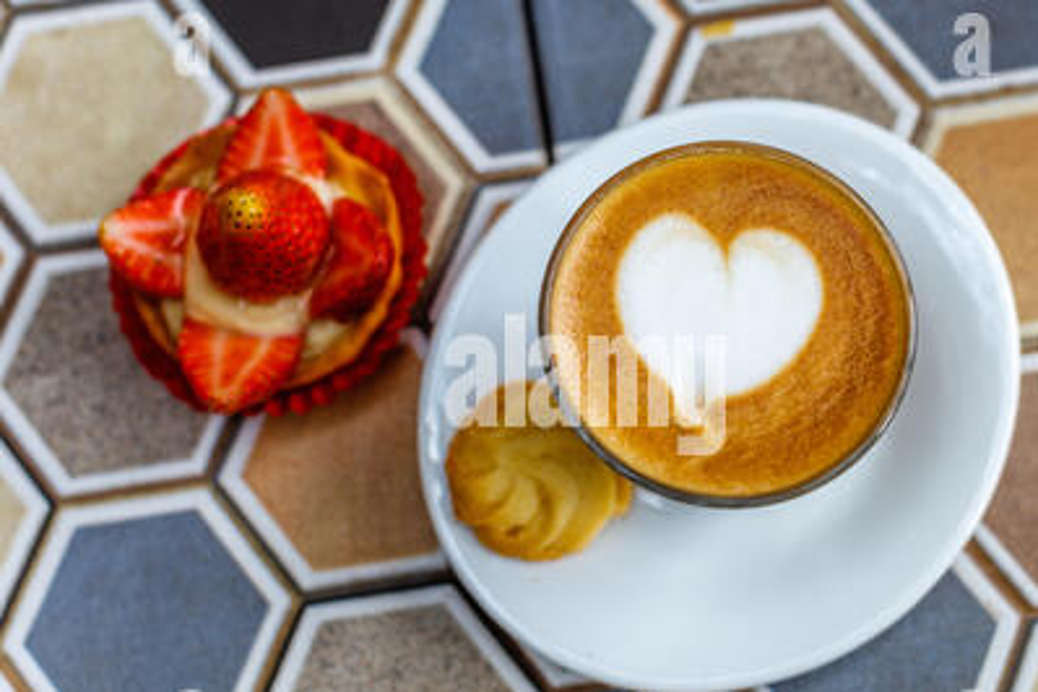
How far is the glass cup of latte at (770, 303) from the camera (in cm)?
51.3
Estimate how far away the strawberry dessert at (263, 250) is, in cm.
55.8
